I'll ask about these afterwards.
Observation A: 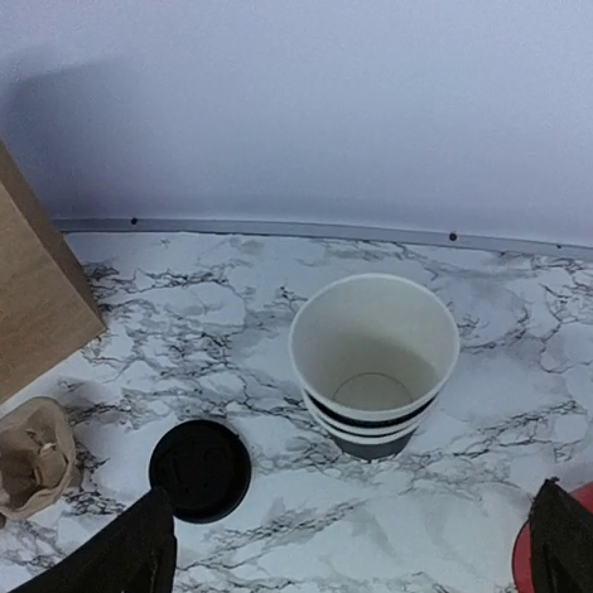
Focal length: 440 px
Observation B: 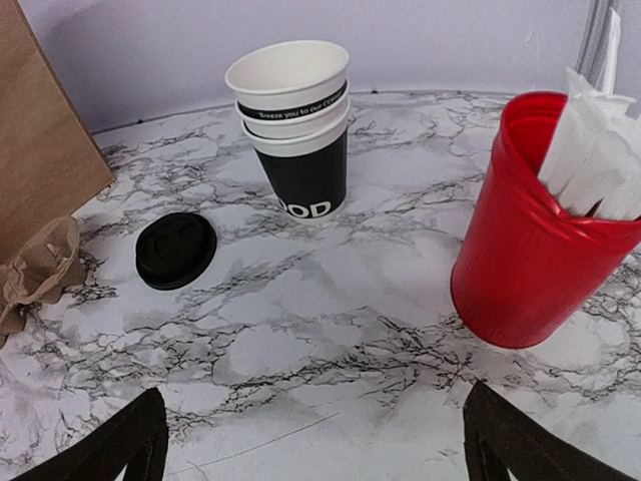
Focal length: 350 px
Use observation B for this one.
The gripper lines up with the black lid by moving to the left.
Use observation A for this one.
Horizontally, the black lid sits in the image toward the left.
